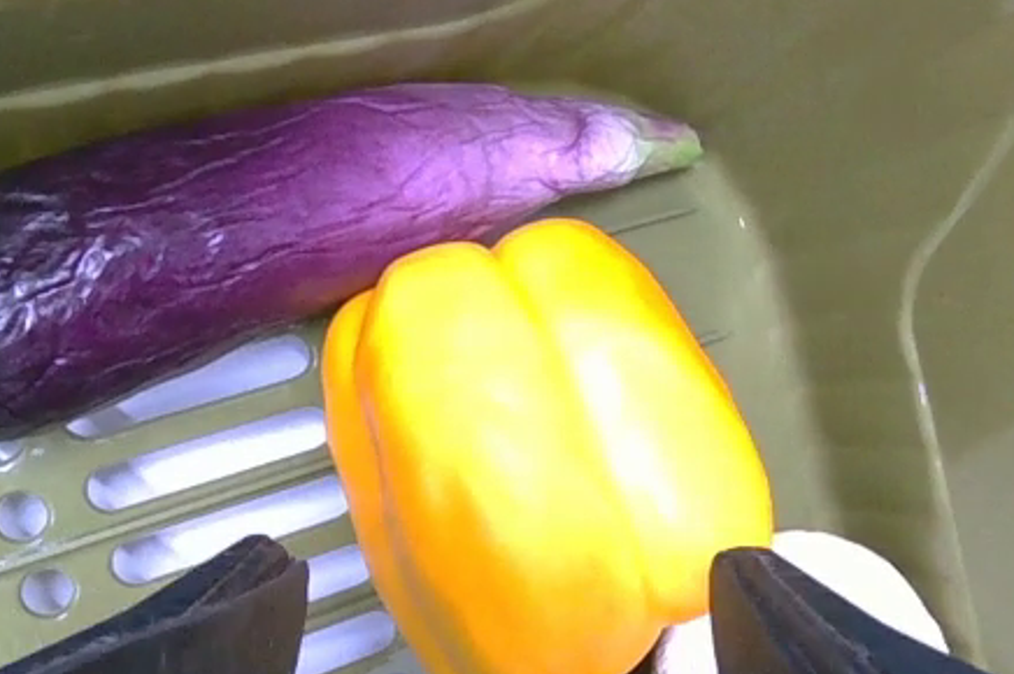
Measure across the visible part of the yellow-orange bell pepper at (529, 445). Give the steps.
Physical size ≈ 7.9 cm
Endpoints: (431, 248), (638, 661)
Size in the image = √((638 − 431)² + (661 − 248)²) = 462 px
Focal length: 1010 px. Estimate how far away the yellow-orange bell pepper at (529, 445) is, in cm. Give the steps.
Depth = focal length × physical size / size in the image = 1010 × 7.9 / 462 = 17.3 cm
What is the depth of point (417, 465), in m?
0.160
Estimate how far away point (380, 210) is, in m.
0.182
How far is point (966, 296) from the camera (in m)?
0.203
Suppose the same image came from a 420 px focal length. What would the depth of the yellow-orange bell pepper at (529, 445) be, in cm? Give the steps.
Depth = focal length × physical size / size in the image = 420 × 7.9 / 462 = 7.2 cm
